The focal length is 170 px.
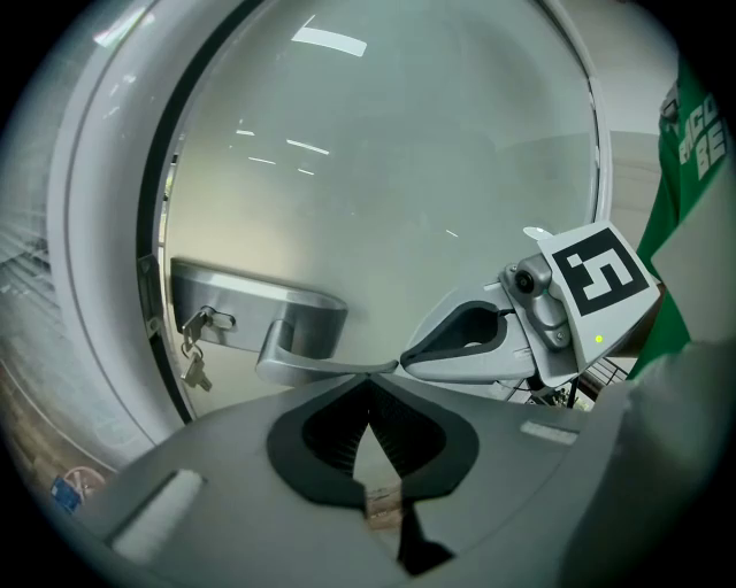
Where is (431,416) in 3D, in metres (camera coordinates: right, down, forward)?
(0.025, 0.051, 0.059)

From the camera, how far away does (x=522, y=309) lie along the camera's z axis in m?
0.11

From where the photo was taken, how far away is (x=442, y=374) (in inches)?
4.74

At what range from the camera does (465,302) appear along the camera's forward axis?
136 mm

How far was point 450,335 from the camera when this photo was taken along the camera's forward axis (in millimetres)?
148

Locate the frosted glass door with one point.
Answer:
(391,172)

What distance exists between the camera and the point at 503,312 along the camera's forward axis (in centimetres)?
12.1

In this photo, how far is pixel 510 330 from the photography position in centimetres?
10.9

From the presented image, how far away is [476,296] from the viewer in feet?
0.44

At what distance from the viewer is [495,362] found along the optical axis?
106 millimetres

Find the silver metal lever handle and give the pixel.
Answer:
[290,369]
